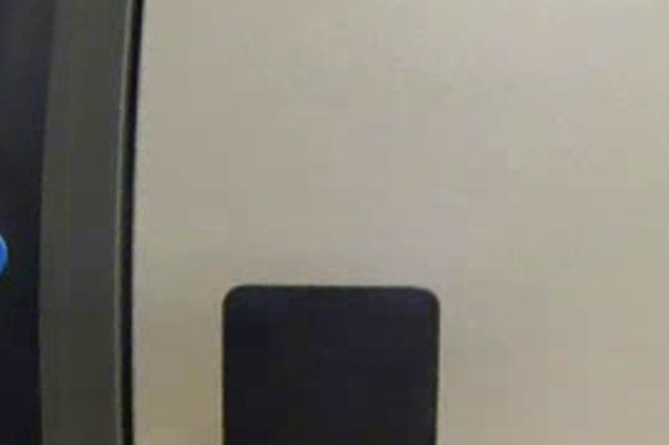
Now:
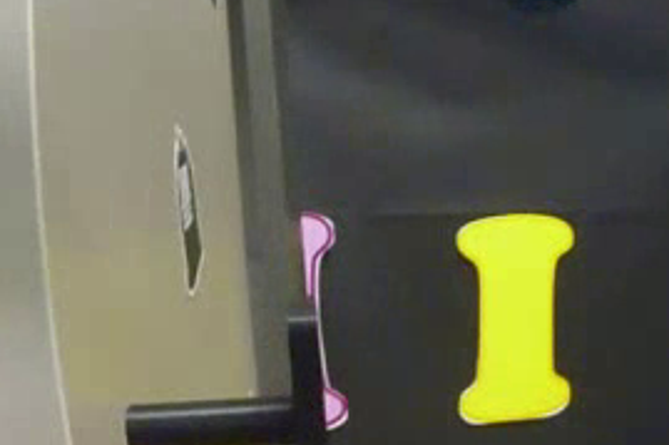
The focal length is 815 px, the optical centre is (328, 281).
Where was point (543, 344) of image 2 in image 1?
out of view
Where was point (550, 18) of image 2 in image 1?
out of view
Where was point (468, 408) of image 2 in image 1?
out of view
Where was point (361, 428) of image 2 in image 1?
out of view
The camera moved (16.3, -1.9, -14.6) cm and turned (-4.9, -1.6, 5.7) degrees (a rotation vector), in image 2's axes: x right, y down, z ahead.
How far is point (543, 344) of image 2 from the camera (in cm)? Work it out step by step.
In image 1: out of view, so can't triangulate
Estimated depth ≈ 48.4 cm
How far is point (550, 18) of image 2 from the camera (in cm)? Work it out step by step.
In image 1: out of view, so can't triangulate
Estimated depth ≈ 45.7 cm
